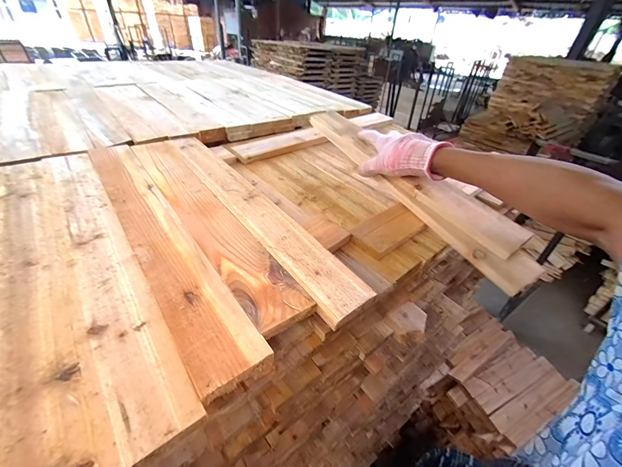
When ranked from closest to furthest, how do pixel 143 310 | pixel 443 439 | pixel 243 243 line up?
pixel 143 310 → pixel 243 243 → pixel 443 439

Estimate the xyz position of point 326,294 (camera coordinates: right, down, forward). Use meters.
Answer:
(0.016, 0.063, 0.285)

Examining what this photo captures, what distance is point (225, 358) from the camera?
0.737ft

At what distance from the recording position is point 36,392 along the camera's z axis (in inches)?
7.54

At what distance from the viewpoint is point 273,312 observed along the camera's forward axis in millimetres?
263

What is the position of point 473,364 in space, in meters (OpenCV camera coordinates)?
(0.725, 0.584, 1.227)

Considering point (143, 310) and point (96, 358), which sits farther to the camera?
point (143, 310)

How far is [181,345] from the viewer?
229 mm

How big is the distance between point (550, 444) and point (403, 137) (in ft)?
1.29

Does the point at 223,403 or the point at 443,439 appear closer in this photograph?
the point at 223,403

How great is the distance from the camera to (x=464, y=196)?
0.43 m

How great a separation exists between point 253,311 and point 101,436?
0.423 ft

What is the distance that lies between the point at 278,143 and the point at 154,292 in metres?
0.45

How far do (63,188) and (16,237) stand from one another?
0.10 m

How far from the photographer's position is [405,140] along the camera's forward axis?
1.400 ft

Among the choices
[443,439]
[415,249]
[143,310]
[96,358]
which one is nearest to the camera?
[96,358]

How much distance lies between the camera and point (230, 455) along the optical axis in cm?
25.8

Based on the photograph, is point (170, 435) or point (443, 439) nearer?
point (170, 435)

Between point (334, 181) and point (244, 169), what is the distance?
181 millimetres

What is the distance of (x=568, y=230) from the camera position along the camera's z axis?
319mm

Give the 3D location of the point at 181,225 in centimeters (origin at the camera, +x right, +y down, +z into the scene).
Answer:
(-16.5, -1.0, 34.9)

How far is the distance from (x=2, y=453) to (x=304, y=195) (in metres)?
0.42

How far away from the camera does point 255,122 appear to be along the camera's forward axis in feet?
2.23
